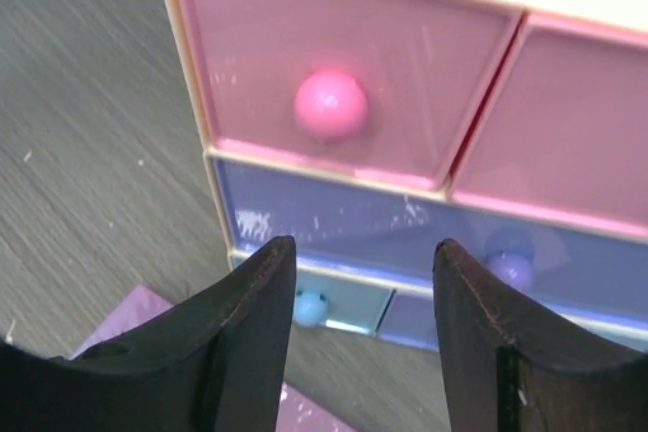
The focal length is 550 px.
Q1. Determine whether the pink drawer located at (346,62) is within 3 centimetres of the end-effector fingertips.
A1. no

